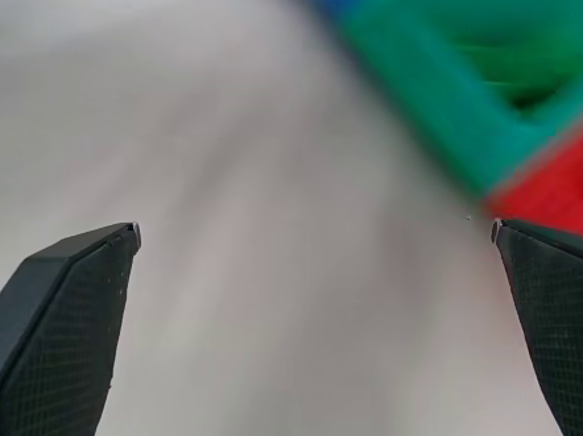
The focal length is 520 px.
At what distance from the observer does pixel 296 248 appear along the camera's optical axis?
20.4cm

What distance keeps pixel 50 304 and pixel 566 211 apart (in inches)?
6.86

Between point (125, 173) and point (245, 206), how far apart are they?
0.052 m

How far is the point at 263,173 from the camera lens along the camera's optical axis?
0.749ft

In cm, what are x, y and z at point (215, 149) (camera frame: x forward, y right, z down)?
(23.4, -3.4, -3.1)

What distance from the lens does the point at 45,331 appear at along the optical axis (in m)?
0.065

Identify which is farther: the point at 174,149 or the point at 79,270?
the point at 174,149

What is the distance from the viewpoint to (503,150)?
0.655ft

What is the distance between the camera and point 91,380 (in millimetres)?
79

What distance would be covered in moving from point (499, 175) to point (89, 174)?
16.4 centimetres

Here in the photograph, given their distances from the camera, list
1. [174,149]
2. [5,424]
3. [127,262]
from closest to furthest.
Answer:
1. [5,424]
2. [127,262]
3. [174,149]

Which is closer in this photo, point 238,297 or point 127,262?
point 127,262

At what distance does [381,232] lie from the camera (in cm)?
21.3

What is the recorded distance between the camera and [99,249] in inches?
3.30

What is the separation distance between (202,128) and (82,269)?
0.174 m

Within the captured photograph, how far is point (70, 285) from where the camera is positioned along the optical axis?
2.83 inches

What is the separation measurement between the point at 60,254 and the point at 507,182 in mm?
168

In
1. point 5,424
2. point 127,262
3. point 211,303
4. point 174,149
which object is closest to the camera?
point 5,424

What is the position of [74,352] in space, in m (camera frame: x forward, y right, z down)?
(0.072, -0.030, 0.018)

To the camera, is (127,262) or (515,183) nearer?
(127,262)

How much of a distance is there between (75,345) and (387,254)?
0.149m

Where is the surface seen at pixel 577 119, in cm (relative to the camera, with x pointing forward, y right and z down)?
(18.2, 10.1, -3.5)

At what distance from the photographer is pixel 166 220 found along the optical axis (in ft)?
0.673
